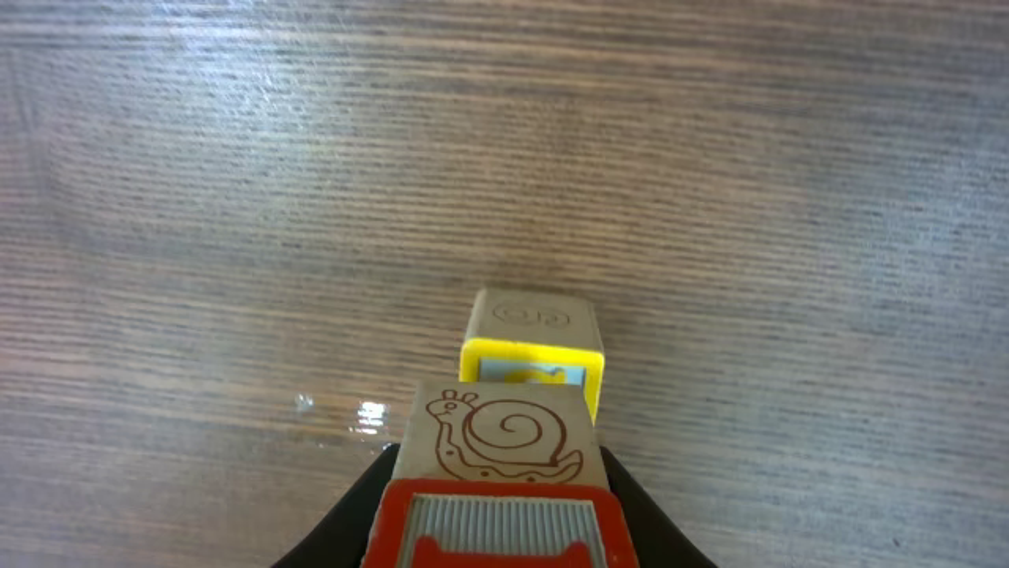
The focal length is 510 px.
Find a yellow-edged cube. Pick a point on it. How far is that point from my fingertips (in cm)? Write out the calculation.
Where the fingertips would meet: pixel (498, 470), depth ≈ 9.5 cm
Yellow-edged cube: pixel (533, 341), depth ≈ 11.2 cm
Forward = object depth − fingertip depth = 11.2 − 9.5 = 1.7 cm
Right of the fingertips ≈ 0.8 cm
Down from the fingertips ≈ -2.2 cm
Straight-line distance = √(forward² + right² + down²) = √(1.7² + 0.8² + (-2.2)²) = 2.9 cm
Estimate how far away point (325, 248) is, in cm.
13.6
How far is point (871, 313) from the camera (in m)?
0.13
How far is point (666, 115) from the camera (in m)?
0.12
